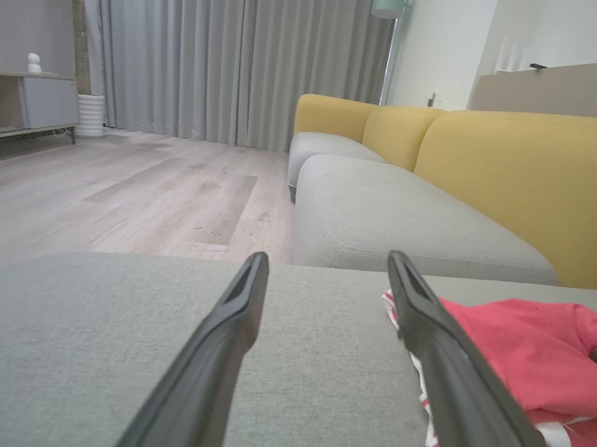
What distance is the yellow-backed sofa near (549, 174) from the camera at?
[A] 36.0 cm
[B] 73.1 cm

B

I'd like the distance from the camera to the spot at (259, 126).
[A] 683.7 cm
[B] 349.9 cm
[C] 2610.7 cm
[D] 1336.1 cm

B

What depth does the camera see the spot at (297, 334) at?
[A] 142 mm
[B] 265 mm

B

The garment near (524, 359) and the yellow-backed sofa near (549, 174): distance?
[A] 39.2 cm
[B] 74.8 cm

B

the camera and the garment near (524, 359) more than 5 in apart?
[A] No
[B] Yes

B

